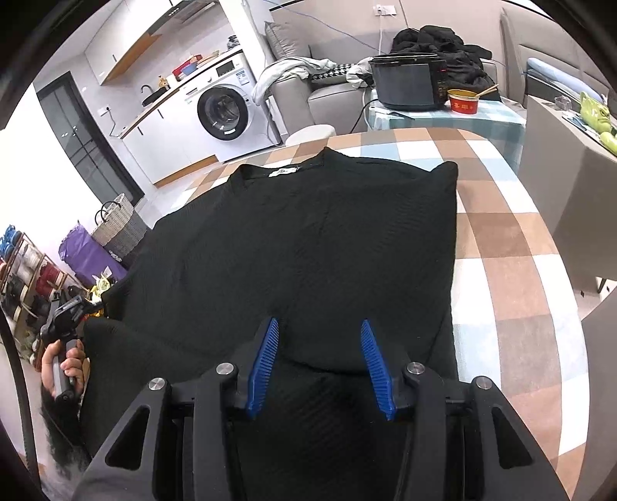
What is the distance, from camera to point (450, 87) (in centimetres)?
61.9

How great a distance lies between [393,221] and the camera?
23.8cm

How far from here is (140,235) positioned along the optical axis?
1388 millimetres

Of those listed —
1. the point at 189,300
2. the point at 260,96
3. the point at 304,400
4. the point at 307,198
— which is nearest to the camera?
the point at 304,400

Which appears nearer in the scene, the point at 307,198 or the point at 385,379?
the point at 385,379

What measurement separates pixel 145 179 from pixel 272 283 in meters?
3.38

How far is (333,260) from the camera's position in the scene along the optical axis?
23.5cm

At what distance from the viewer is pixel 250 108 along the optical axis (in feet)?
5.13

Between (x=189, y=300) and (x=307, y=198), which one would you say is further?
(x=307, y=198)

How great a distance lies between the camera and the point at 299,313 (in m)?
0.21

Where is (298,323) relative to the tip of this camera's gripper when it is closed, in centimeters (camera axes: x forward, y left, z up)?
(7.4, 1.8, -1.5)

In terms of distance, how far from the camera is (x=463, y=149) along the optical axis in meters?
0.32

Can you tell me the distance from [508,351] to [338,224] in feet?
0.72

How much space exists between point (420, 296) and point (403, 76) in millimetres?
829

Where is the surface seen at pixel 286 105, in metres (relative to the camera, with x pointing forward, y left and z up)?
(1.324, 0.207, 1.076)

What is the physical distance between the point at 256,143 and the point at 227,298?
201.4 cm

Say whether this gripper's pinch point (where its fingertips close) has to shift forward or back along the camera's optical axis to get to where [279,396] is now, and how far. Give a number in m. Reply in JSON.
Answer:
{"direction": "forward", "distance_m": 0.030}

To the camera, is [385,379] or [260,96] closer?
[385,379]

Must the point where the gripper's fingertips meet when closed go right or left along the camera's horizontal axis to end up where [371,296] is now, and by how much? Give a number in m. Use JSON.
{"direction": "right", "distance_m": 0.044}

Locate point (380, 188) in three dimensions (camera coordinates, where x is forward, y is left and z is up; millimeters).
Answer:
(279, -79, 96)

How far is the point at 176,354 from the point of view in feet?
0.70

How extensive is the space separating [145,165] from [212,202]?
3.04 metres

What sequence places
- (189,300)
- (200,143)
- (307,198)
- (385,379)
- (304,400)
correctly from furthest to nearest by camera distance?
(200,143) > (307,198) > (189,300) > (304,400) > (385,379)

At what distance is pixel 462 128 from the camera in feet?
2.04

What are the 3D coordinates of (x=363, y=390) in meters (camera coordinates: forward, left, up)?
(0.151, -0.033, -0.091)

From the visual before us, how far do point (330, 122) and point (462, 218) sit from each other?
144.3 centimetres

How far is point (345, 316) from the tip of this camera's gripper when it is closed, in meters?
0.07
